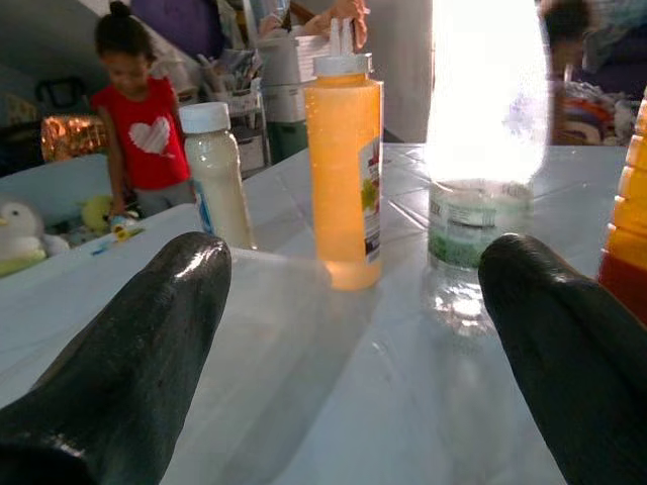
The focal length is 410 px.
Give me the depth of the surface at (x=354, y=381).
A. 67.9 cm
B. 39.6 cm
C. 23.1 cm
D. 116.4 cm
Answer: C
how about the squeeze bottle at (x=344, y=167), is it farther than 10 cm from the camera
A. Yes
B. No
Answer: A
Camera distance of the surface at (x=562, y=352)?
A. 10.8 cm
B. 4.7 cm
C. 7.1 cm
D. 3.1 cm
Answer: C
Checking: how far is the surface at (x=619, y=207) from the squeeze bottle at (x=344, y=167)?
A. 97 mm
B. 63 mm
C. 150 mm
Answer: C
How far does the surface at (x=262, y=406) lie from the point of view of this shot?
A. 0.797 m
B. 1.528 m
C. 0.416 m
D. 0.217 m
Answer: D
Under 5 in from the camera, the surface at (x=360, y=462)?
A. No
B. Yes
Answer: A
